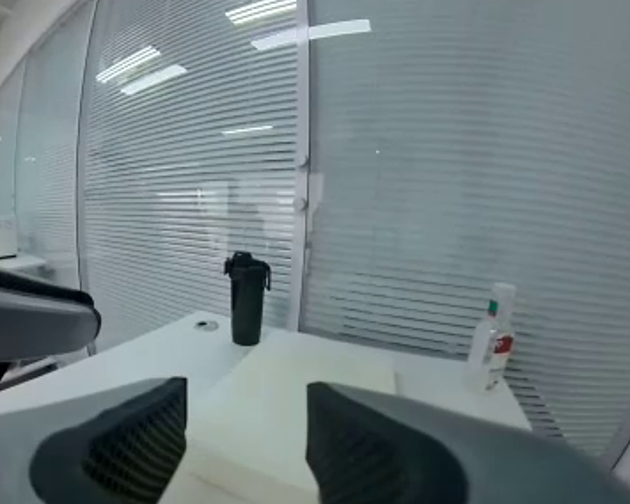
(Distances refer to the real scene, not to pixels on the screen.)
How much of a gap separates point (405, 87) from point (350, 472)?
73.7 cm

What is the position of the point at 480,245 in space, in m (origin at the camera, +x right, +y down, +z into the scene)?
(0.382, -0.014, 0.611)

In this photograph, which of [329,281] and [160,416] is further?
[329,281]

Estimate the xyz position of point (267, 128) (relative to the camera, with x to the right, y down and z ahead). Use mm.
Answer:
(-120, -343, 698)

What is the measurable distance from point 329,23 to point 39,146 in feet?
5.786

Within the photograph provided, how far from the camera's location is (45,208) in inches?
40.97

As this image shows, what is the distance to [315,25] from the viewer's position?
630 mm

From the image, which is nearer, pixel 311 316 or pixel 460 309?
pixel 460 309

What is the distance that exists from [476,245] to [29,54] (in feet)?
10.012

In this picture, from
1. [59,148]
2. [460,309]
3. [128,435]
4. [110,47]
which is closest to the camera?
[128,435]

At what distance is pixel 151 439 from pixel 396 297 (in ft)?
2.123

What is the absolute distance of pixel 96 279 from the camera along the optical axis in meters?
0.952

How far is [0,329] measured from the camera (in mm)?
62

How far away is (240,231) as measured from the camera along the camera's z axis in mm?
749

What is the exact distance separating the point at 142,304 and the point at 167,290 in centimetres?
16.4

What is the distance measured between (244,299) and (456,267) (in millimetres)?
494

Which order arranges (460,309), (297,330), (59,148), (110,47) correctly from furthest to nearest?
(59,148), (110,47), (297,330), (460,309)

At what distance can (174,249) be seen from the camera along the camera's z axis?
815 mm

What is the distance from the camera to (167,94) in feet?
2.508

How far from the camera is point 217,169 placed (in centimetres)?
74.7

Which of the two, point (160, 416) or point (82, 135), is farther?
point (82, 135)

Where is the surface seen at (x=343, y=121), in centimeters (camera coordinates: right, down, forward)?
(8.2, -32.3, 65.1)

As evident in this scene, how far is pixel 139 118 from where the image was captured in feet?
2.641
